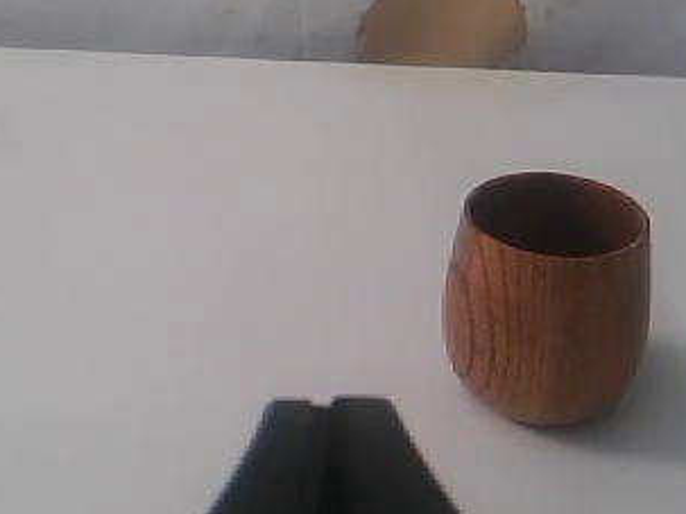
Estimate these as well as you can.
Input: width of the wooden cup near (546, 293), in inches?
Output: 2.8
